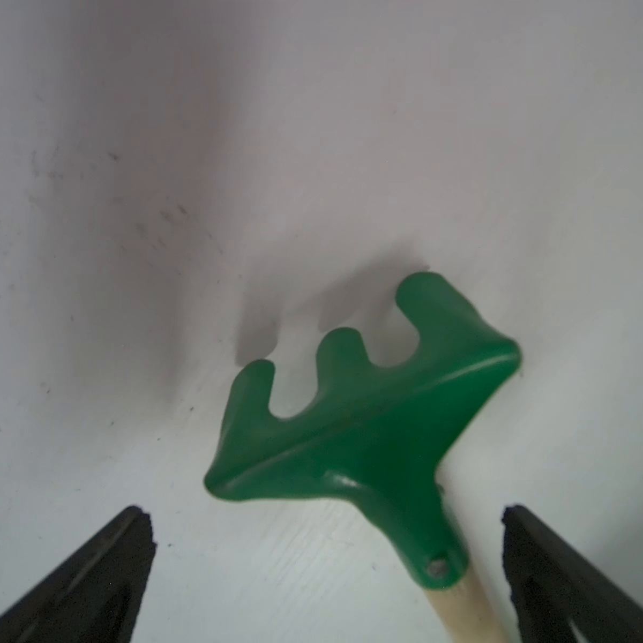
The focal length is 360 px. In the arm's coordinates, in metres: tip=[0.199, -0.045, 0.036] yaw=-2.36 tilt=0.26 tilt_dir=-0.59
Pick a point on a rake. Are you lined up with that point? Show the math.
Rake: at (361, 423)
Spot straight below the gripper: (327, 460)
Gap right in the picture ~ 0.008 m
Gap up in the picture ~ 0.033 m
Picture right, in the arm's axes = (cos(yaw), sin(yaw)) = (cos(-2.36), sin(-2.36)) = (-0.710, -0.704)
Picture up, in the arm's axes = (-sin(yaw), cos(yaw)) = (0.704, -0.710)
Move = gap right * picture right + gap up * picture up = 0.008 * (-0.710, -0.704) + 0.033 * (0.704, -0.710) = (0.018, -0.029) m
New position = tip + move = (0.199, -0.045) + (0.018, -0.029) = (0.217, -0.074) m
Distance to move = sqrt(0.018**2 + (-0.029)**2) = 0.034 m
Lined up (within 0.02 m)? 0.034 >= 0.02, so no
